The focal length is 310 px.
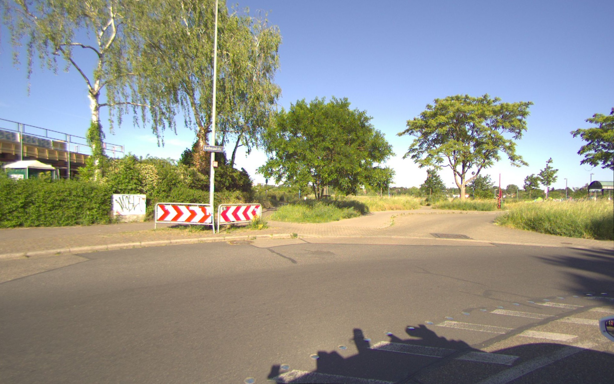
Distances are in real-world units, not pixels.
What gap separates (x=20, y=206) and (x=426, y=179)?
79.1m

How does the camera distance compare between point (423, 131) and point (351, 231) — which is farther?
point (423, 131)

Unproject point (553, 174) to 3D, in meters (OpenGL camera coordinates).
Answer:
(26.34, 2.02, -34.02)

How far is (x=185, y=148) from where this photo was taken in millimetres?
25466

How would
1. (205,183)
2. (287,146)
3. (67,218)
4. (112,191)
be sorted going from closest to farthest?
(67,218), (112,191), (287,146), (205,183)

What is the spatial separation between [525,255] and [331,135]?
9410 millimetres

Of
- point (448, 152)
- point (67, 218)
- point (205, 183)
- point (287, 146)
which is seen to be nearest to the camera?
point (67, 218)

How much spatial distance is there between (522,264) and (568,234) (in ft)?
27.2

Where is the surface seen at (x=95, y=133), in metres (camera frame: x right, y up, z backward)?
(-8.50, 2.30, -12.50)

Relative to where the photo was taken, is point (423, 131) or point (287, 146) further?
point (423, 131)

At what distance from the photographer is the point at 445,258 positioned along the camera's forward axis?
709 cm

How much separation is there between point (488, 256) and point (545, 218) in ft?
34.1

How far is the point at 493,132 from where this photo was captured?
31.1m

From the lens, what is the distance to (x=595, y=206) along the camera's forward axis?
1390cm

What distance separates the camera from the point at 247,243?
28.1 feet

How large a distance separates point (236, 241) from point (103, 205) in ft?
21.8

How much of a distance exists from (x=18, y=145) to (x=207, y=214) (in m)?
15.0

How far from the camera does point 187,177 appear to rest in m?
16.6

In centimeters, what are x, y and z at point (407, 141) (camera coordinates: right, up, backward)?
(1076, 551, -3438)

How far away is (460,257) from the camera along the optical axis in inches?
287

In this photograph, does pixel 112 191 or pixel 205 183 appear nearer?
pixel 112 191

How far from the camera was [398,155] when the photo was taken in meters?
35.9

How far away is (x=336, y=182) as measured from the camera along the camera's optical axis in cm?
1685
